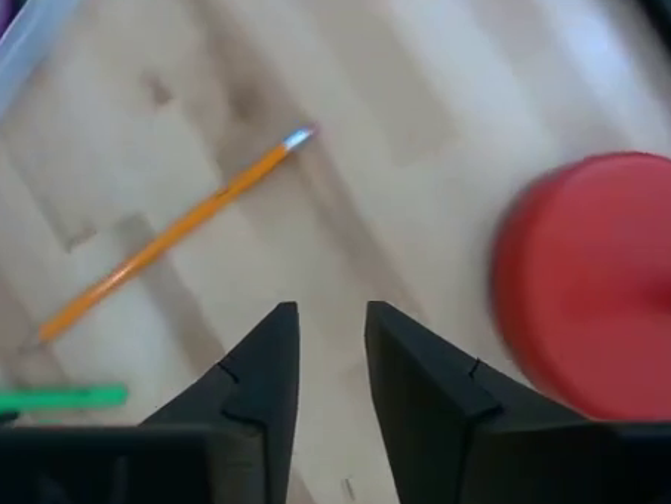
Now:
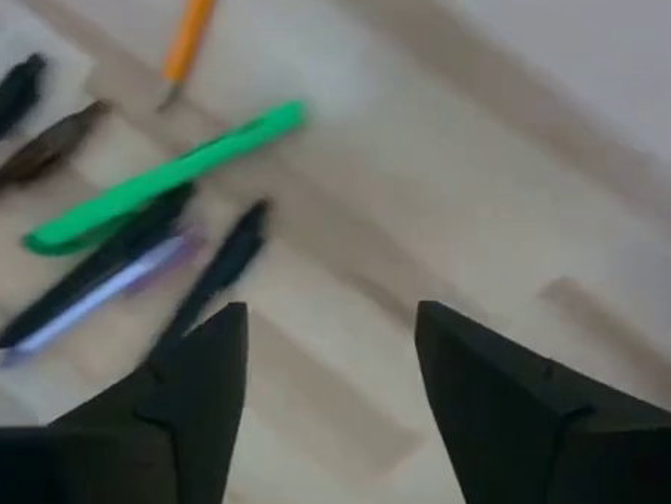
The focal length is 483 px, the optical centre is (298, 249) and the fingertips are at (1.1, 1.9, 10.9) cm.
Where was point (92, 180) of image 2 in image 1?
out of view
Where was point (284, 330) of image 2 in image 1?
out of view
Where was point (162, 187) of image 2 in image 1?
out of view
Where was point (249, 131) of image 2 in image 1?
[81, 397]
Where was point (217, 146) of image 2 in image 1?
[51, 397]
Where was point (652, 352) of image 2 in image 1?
out of view
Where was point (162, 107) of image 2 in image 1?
[24, 349]
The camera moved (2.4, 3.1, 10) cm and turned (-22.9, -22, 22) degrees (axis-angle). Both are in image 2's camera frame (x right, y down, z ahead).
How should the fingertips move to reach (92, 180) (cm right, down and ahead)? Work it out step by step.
Same point in image 1: out of view, so can't triangulate
Depth by eye ≈ 20.6 cm
Right of the camera = (x - centre x) × depth / focal length = (92 - 298) × 20.6 / 483 = -8.8 cm
Down from the camera = (y - centre y) × depth / focal length = (180 - 249) × 20.6 / 483 = -2.9 cm
Offset = (right, down, depth) - fingertips = (-8.8, -2.9, 20.6) - (1.1, 1.9, 10.9) = (-9.9, -4.8, 9.7) cm
Between the fingers? no
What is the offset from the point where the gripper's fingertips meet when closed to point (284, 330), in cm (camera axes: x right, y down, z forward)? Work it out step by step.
Same point in image 1: out of view, so can't triangulate
Depth by eye ≈ 21.0 cm
Right of the camera = (x - centre x) × depth / focal length = (284 - 298) × 21.0 / 483 = -0.6 cm
Down from the camera = (y - centre y) × depth / focal length = (330 - 249) × 21.0 / 483 = 3.5 cm
Offset = (right, down, depth) - fingertips = (-0.6, 3.5, 21.0) - (1.1, 1.9, 10.9) = (-1.7, 1.6, 10.1) cm
Between the fingers? no
